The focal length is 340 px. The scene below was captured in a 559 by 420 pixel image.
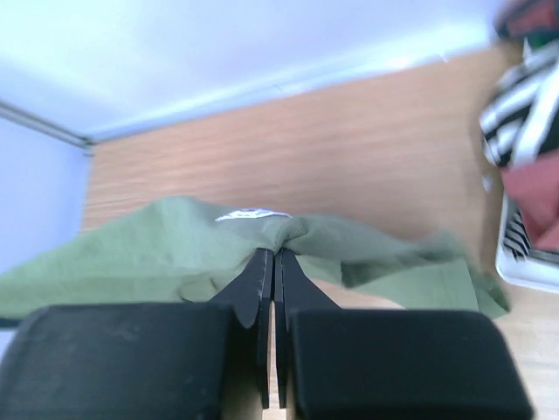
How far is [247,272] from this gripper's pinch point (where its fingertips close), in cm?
4.5

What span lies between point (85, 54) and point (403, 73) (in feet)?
1.67

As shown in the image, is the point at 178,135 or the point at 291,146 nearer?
the point at 291,146

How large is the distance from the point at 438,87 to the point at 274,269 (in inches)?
18.58

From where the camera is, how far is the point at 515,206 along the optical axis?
0.37m

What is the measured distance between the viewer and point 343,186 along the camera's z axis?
0.51 m

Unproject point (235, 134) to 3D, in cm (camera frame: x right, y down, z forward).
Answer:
(-8.3, -13.7, 62.5)

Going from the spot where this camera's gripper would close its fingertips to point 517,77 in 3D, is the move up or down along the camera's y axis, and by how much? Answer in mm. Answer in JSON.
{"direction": "up", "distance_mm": 168}

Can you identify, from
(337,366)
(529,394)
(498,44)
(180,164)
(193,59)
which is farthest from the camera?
(180,164)

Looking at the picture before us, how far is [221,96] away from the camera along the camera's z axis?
0.66m

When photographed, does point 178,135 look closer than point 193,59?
No

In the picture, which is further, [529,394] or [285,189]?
[285,189]

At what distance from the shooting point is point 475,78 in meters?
0.46

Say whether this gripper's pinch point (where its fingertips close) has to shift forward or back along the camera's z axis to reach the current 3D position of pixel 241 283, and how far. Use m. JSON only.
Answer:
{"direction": "back", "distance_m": 0.054}

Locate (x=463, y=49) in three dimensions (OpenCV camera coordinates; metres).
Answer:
(0.260, -0.228, 0.482)

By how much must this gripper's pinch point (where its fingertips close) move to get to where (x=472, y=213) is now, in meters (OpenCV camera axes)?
(0.245, -0.013, 0.280)

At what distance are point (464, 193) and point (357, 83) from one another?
0.765ft

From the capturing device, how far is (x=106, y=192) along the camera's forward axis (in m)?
0.76

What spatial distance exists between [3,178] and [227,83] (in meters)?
0.52

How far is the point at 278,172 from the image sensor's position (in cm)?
56.8

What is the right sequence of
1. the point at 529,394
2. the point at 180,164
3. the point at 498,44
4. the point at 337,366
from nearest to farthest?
the point at 337,366 < the point at 529,394 < the point at 498,44 < the point at 180,164

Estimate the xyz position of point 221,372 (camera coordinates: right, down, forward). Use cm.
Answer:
(-0.6, 1.7, 3.6)

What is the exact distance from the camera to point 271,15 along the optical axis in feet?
1.53

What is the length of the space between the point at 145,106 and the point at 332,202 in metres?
0.46

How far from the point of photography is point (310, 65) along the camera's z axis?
1.868 feet

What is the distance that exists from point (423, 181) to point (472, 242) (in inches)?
3.92

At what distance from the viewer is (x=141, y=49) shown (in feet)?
1.77
